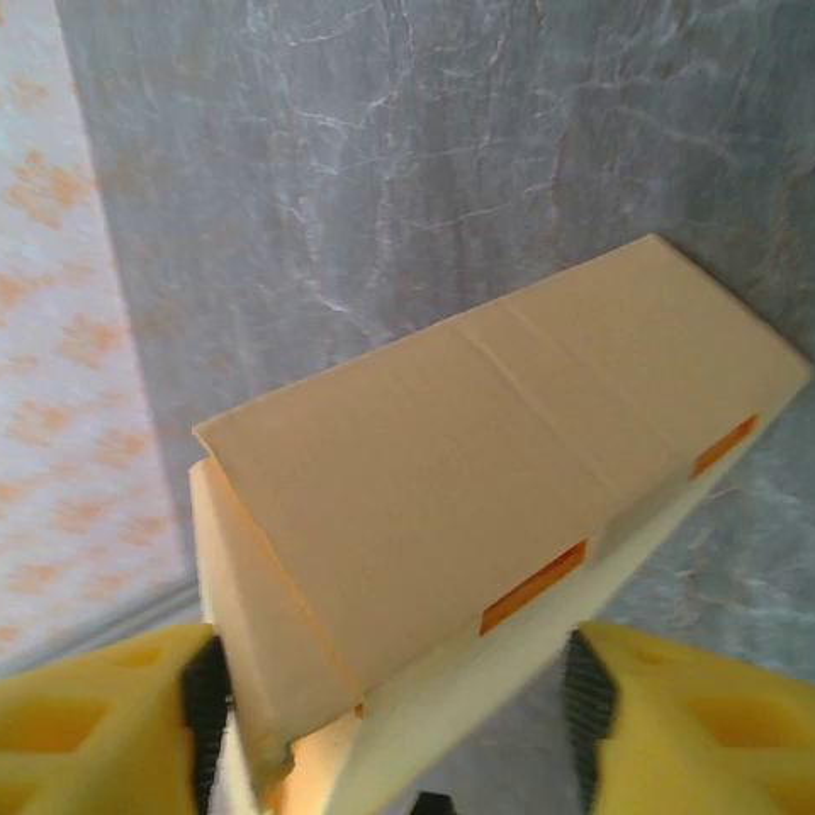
**What distance is the box near (x=398, y=508) from the robot's fingertips? Use a full sentence.**
The separation between the fingertips and the box near (x=398, y=508) measures 0.9 in.

